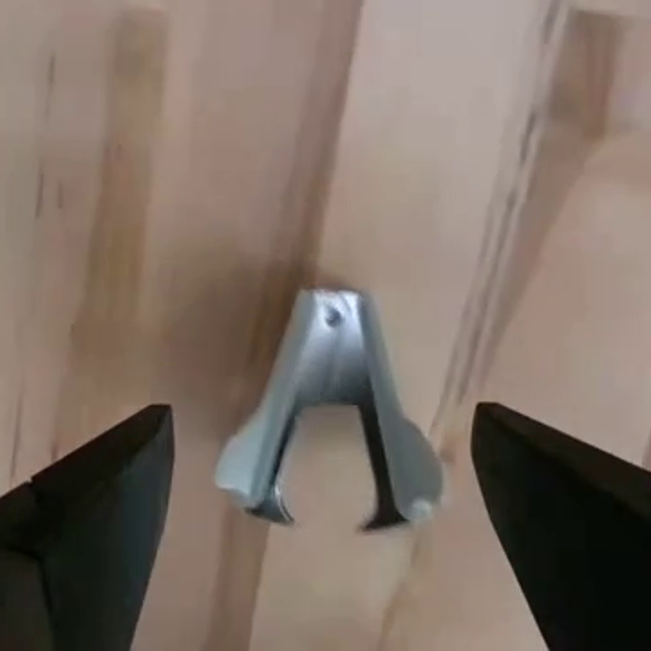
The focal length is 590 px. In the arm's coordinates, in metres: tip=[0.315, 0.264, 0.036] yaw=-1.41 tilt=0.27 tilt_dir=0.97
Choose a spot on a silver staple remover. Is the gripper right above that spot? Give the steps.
Silver staple remover: at (330, 369)
Where the gripper would land: (344, 384)
Gap right in the image ≈ -0.004 m
Gap up in the image ≈ 0.003 m
Image right, in the arm's axes = (cos(yaw), sin(yaw)) = (cos(-1.41), sin(-1.41)) = (0.160, -0.987)
Image up, in the arm's axes = (-sin(yaw), cos(yaw)) = (0.987, 0.160)
Move = gap right · image right + gap up · image up = -0.004 · (0.160, -0.987) + 0.003 · (0.987, 0.160) = (0.002, 0.004) m
Target = tip + move = (0.315, 0.264) + (0.002, 0.004) = (0.317, 0.268) m
Length of the move = √(0.002² + 0.004²) = 0.004 m
Lined up (within 0.02 m)? 0.004 < 0.02, so yes
